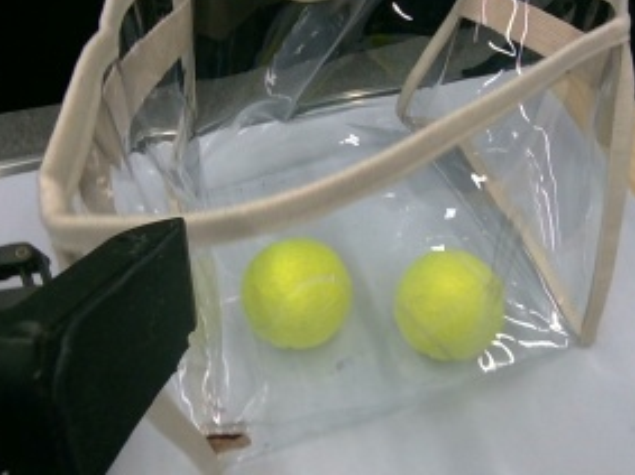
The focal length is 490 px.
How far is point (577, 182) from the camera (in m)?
0.399
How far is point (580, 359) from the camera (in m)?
0.316
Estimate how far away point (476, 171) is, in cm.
40.6
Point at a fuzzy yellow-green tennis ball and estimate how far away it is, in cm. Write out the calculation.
Location: (297, 281)
Edge pixels: (297, 238), (297, 348)
Apparent size = 348 - 238 = 110 px
Real size ≈ 6.7 cm
Distance = focal length · real size / apparent size = 490 · 6.7 / 110 = 29.8 cm
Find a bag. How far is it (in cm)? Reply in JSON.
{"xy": [375, 110], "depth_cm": 42.5}
